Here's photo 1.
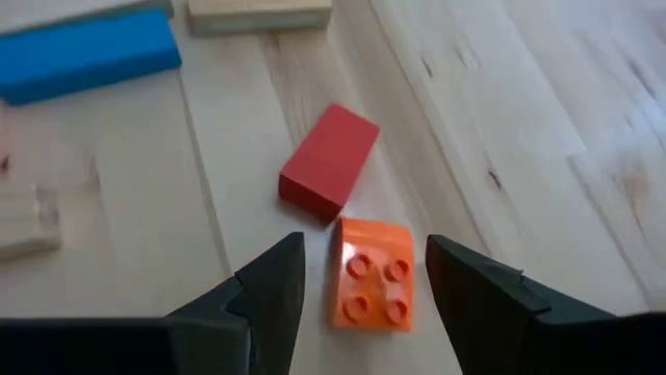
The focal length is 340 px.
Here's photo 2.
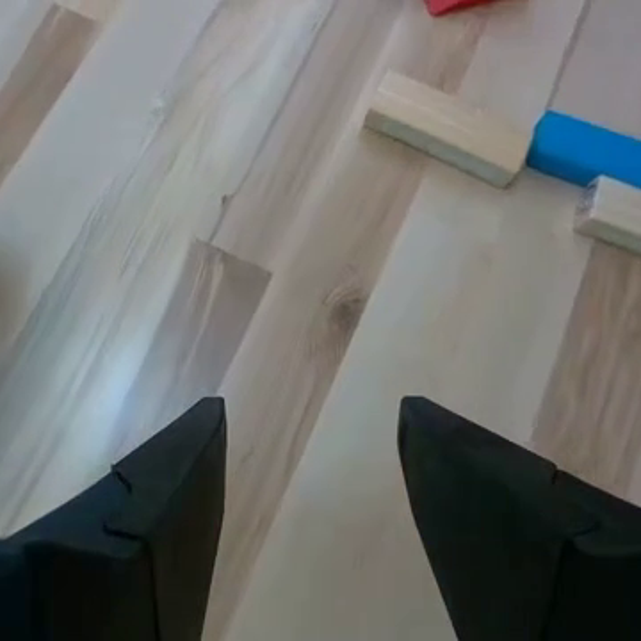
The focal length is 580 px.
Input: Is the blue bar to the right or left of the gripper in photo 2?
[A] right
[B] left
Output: A
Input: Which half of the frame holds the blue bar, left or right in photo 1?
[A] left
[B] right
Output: A
